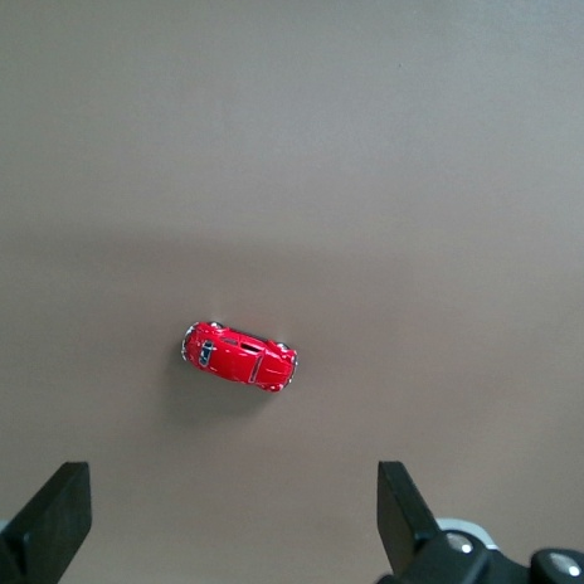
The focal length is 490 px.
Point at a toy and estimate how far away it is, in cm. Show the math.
Location: (238, 356)
Opposite edges: (184, 338), (293, 373)
Size in pixels = √((293 - 184)² + (373 - 338)²) = 114 px
Actual size ≈ 10.9 cm
Distance from the camera = focal length · actual size / size in pixels = 490 · 10.9 / 114 = 46.9 cm
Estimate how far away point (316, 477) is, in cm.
52.4
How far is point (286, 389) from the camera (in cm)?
50.1
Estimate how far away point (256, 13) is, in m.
0.420
